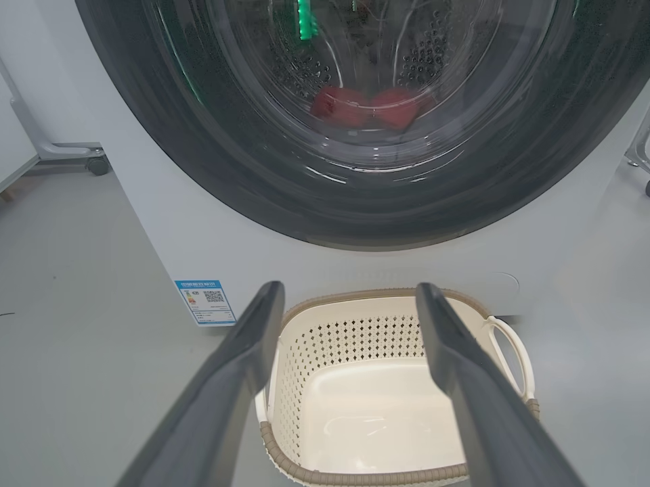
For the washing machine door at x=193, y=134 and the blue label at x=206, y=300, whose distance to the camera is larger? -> The blue label.
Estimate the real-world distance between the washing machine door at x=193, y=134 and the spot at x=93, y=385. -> 43.9 centimeters.
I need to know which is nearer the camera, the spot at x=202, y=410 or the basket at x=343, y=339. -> The spot at x=202, y=410.
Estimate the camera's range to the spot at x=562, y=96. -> 28.1 centimeters.
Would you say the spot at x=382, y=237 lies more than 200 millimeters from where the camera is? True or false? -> True.
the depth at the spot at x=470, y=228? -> 35.9 centimeters.
